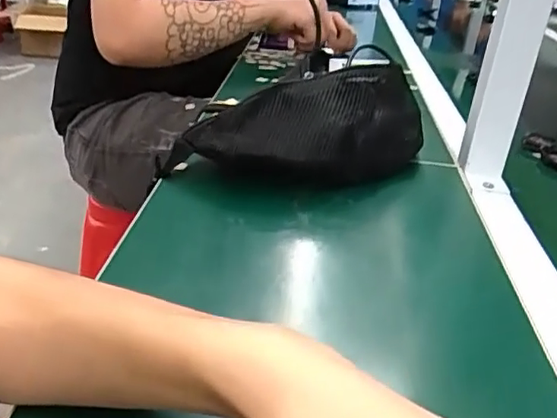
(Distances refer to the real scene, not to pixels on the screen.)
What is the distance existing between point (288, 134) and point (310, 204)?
0.223 feet

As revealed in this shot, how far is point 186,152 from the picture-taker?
0.556m

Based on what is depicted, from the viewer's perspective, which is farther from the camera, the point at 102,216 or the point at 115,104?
the point at 102,216

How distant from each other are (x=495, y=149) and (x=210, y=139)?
0.286m

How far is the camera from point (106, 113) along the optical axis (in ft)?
3.393

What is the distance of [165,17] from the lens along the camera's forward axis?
894 millimetres

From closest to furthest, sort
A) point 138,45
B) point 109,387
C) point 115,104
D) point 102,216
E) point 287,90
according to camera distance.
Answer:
point 109,387
point 287,90
point 138,45
point 115,104
point 102,216

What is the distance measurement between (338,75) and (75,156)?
66.1cm

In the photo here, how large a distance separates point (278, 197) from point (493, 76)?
23.8cm

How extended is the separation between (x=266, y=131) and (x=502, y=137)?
0.240 m

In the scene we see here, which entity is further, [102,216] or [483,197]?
[102,216]

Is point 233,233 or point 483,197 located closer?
point 233,233

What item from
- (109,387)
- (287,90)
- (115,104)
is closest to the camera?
(109,387)

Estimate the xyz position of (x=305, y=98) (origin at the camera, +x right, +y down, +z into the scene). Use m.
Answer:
(0.026, -0.105, 0.565)

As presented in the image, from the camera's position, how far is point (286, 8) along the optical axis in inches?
38.14

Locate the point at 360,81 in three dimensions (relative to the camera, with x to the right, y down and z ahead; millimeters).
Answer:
(86, -133, 624)

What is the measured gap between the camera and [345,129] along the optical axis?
54.6cm

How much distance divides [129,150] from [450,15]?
206.0 centimetres

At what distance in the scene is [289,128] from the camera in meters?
0.548

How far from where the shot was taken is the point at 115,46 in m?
0.930

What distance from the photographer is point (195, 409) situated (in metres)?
0.256

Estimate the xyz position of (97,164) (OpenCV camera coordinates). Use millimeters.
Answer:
(-330, -81, 1082)

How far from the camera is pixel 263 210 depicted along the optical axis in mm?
525
